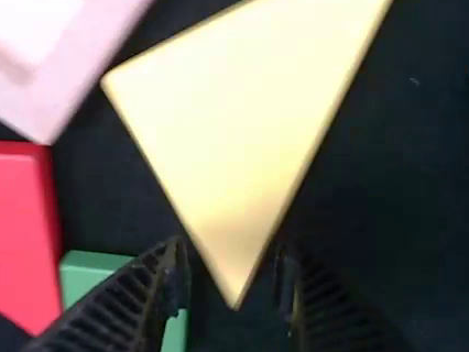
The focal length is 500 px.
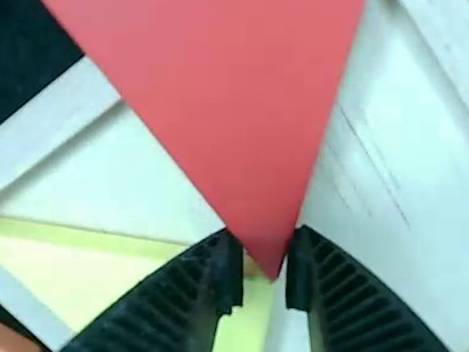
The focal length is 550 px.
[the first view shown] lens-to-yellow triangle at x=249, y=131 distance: 11.5 cm
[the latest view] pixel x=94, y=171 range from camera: 12.5 cm
